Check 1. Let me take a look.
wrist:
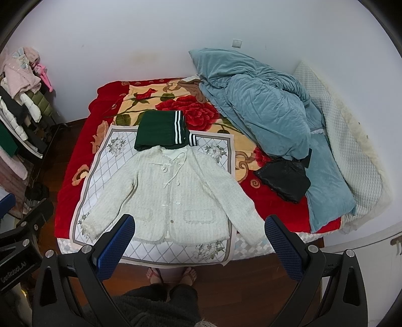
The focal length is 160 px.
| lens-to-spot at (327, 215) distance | 702 mm |
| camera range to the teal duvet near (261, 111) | 831 mm |
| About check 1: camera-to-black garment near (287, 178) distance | 833 mm |
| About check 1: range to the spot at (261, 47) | 1026 mm |
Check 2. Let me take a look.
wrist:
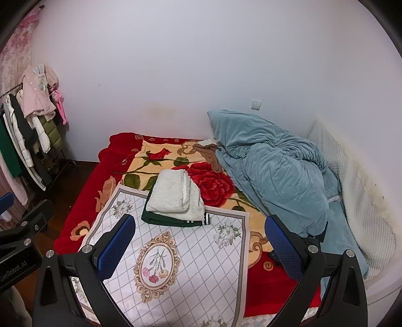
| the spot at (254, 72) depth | 1022 mm |
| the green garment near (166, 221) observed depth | 747 mm |
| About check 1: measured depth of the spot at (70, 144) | 1390 mm |
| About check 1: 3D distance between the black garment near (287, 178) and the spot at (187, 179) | 592 mm |
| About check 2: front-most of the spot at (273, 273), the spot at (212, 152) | the spot at (273, 273) |
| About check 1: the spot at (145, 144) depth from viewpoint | 810 mm |
